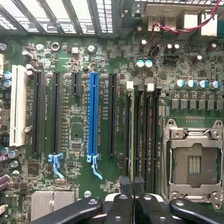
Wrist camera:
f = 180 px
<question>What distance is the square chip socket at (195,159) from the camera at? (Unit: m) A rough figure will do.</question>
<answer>0.21 m.</answer>
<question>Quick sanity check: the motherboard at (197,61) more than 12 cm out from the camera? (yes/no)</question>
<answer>Yes.</answer>
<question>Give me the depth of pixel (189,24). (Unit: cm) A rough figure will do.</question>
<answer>18 cm.</answer>
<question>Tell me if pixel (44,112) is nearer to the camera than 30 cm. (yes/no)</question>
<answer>Yes.</answer>
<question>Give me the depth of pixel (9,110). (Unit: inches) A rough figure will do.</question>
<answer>8 in.</answer>
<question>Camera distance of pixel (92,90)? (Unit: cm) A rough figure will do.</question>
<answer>21 cm.</answer>
